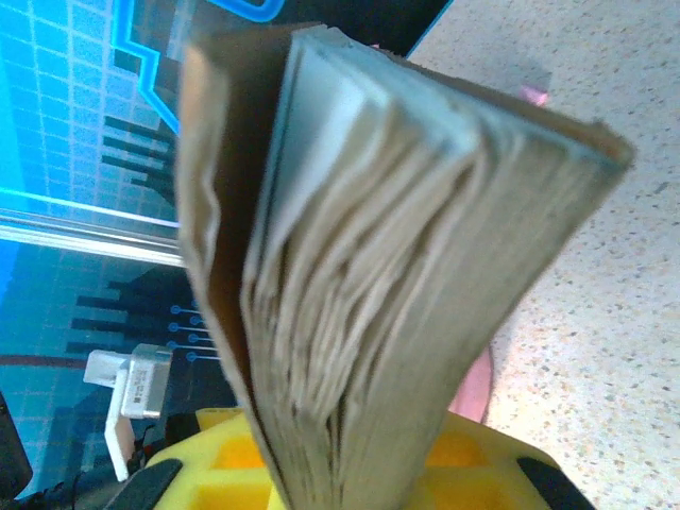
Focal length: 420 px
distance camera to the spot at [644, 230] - 22.0 centimetres
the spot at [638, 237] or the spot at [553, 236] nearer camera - the spot at [553, 236]
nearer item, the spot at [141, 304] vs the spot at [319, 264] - the spot at [319, 264]
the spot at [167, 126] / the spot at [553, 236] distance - 62.3 centimetres
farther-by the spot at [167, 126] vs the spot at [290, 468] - 52.1 centimetres
